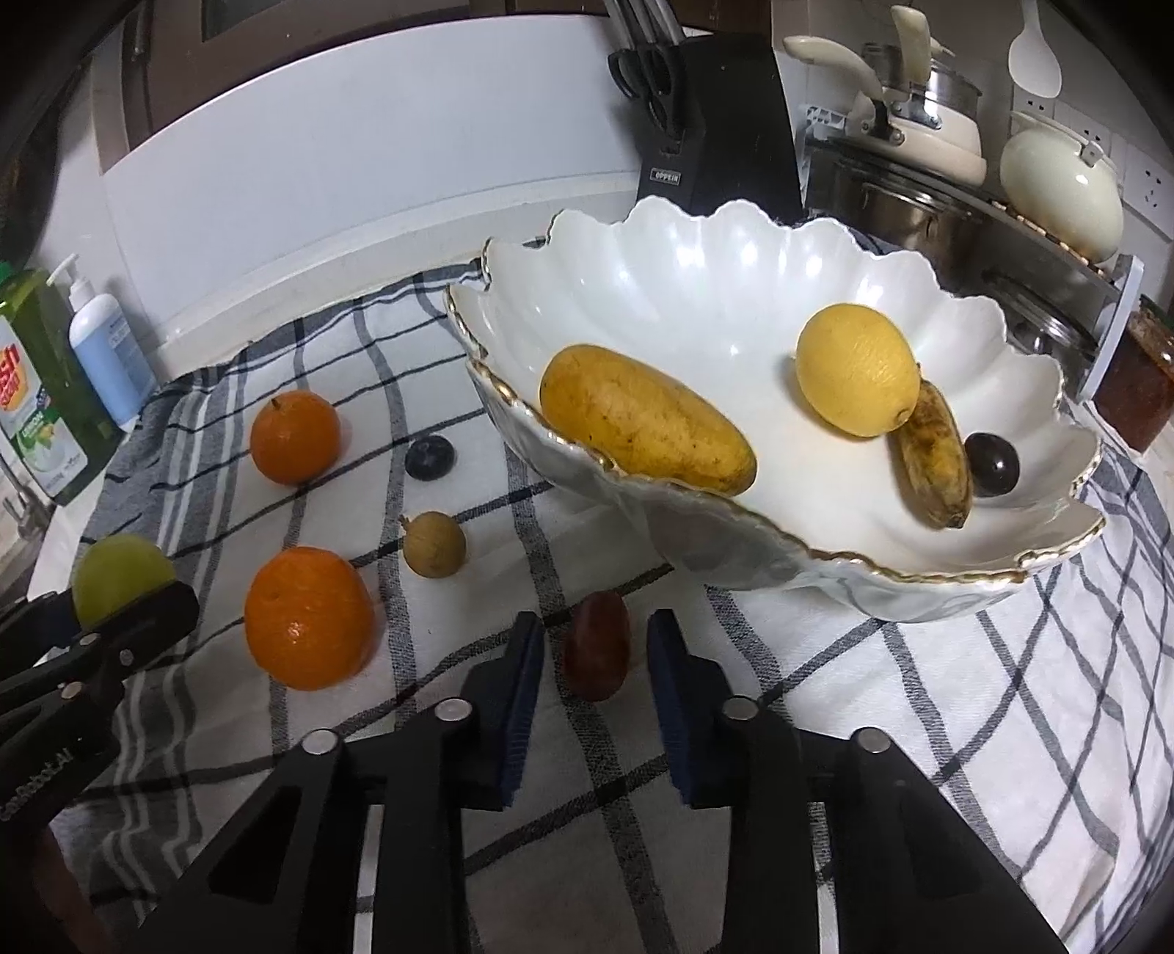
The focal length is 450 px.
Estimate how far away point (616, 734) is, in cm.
11.5
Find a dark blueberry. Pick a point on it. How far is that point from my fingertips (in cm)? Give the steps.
Where the fingertips would meet: pixel (597, 629), depth ≈ 12.9 cm
Dark blueberry: pixel (430, 459), depth ≈ 17.9 cm
Forward = object depth - fingertip depth = 17.9 - 12.9 = 5.0 cm
Right of the fingertips ≈ -6.9 cm
Down from the fingertips ≈ -5.5 cm
Distance = sqrt(forward^2 + right^2 + down^2) = sqrt(5.0^2 + (-6.9)^2 + (-5.5)^2) = 10.1 cm
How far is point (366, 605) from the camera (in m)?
0.126
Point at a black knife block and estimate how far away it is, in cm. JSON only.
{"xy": [735, 150], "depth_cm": 28.7}
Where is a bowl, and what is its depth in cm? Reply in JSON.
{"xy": [711, 299], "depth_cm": 25.0}
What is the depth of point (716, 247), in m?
0.247
